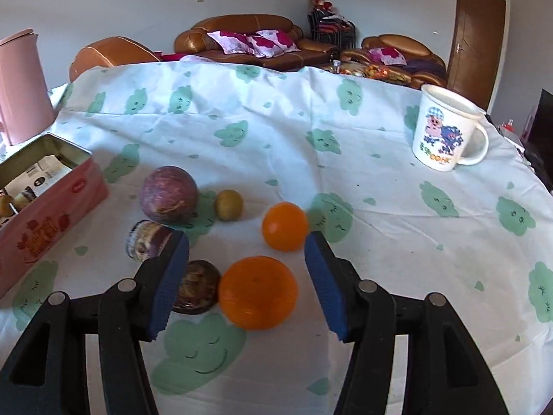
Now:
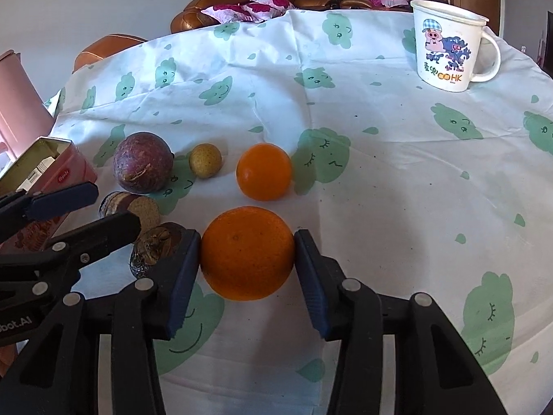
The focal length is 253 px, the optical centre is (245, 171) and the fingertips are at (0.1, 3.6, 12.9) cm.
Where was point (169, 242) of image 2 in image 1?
[205, 279]
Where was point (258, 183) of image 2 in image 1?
[281, 237]
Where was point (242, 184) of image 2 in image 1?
[266, 235]
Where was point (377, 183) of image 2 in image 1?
[371, 247]
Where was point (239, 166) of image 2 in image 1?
[266, 219]
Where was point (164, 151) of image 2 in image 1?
[194, 190]
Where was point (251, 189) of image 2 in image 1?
[274, 241]
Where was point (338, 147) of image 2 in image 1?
[343, 213]
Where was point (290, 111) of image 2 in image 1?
[303, 172]
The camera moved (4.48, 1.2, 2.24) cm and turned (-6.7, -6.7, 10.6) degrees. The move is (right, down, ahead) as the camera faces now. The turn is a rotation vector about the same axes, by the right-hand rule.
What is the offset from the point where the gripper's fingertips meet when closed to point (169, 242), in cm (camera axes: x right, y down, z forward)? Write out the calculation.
In image 1: (205, 279)
Lens distortion: small
With the camera's turn undone = (205, 279) rotated by (6.7, 6.7, -10.6) degrees = (253, 248)
Parallax in x = 253 - 169 = 84 px
Pixels from centre = 253 - 245 = 8 px
Depth = (focal length * move right - pixels from centre * move ahead) / parallax = (253 * 4.48 - 8 * 2.24) / 84 = (1133.44 - 17.92) / 84 = 1115.52 / 84 = 13.3 cm
Right of the camera ≈ -4.2 cm
Down from the camera ≈ 4.0 cm
From the fingertips = (right, down, depth) - fingertips = (-4.2, 4.0, 13.3) - (0.1, 3.6, 12.9) = (-4.3, 0.4, 0.4) cm
Between the fingers? maybe
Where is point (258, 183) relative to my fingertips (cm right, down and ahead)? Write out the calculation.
In image 1: (281, 237)
Lens distortion: small
With the camera's turn undone = (281, 237) rotated by (6.7, 6.7, -10.6) degrees = (320, 197)
Parallax in x = 320 - 258 = 62 px
Pixels from centre = 320 - 245 = 75 px
Depth = (focal length * move right - pixels from centre * move ahead) / parallax = (253 * 4.48 - 75 * 2.24) / 62 = (1133.44 - 168) / 62 = 965.44 / 62 = 15.6 cm
Right of the camera = (x - centre x) * depth / focal length = (258 - 245) * 15.6 / 253 = 0.8 cm
Down from the camera = (y - centre y) * depth / focal length = (183 - 171) * 15.6 / 253 = 0.7 cm
From the fingertips = (right, down, depth) - fingertips = (0.8, 0.7, 15.6) - (0.1, 3.6, 12.9) = (0.7, -2.9, 2.7) cm
Between the fingers? no
